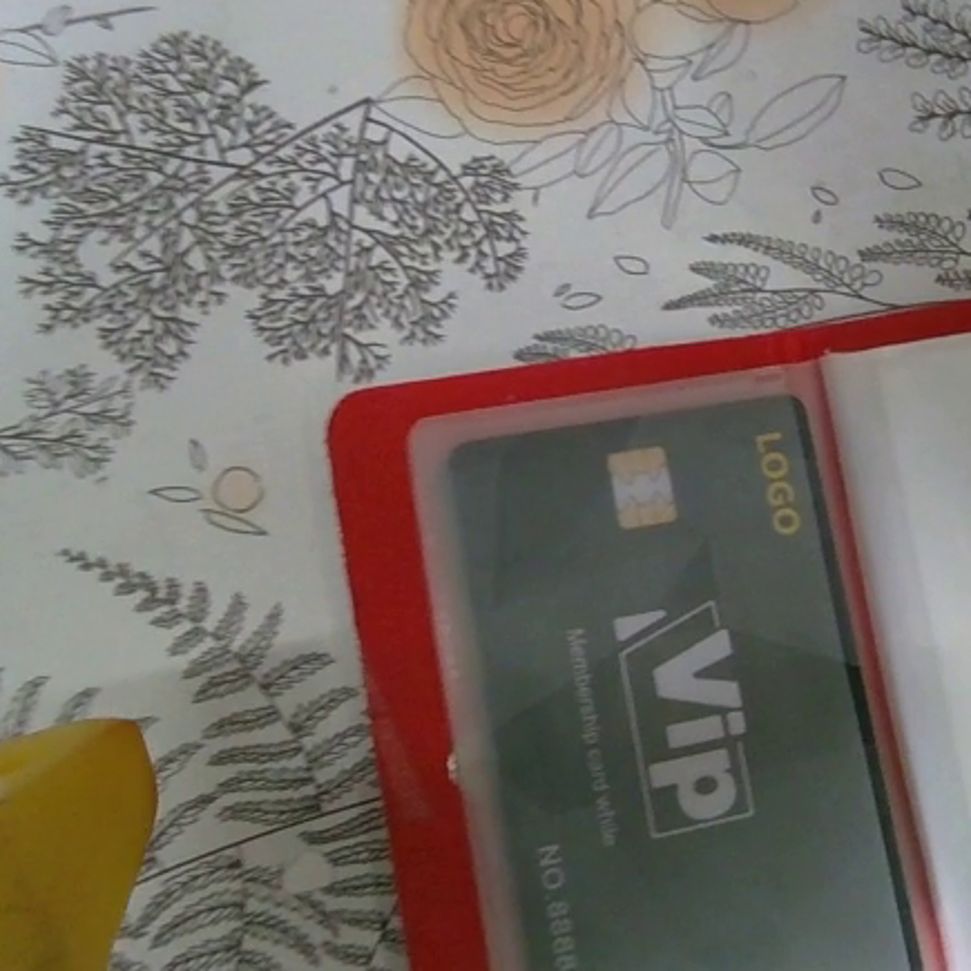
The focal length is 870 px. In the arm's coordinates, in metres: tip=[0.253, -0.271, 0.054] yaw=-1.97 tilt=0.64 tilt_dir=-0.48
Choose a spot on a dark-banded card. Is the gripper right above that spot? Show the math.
Dark-banded card: pixel (693, 798)
Going straight down, the gripper lands at: (565, 713)
Offset right in the picture ≈ 0.018 m
Offset up in the picture ≈ -0.012 m
Picture right, in the arm's axes = (cos(yaw), sin(yaw)) = (cos(-1.97), sin(-1.97)) = (-0.389, -0.921)
Picture up, in the arm's axes = (-sin(yaw), cos(yaw)) = (0.921, -0.389)
Move = offset right × picture right + offset up × picture up = 0.018 × (-0.389, -0.921) + (-0.012) × (0.921, -0.389) = (-0.018, -0.012) m
Goal = tip + move = (0.253, -0.271) + (-0.018, -0.012) = (0.235, -0.283) m
Length of the move = √((-0.018)² + (-0.012)²) = 0.022 m
Lined up (within 0.02 m)? 0.022 ≥ 0.02, so no
